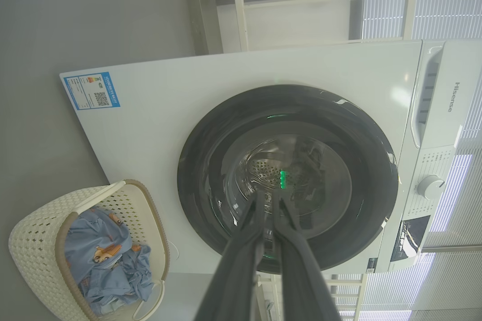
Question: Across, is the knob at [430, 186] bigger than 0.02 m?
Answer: Yes.

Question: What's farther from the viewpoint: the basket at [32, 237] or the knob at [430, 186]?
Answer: The knob.

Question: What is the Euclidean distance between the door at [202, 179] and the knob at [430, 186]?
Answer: 0.473 m.

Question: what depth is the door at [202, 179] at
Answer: 0.466 m.

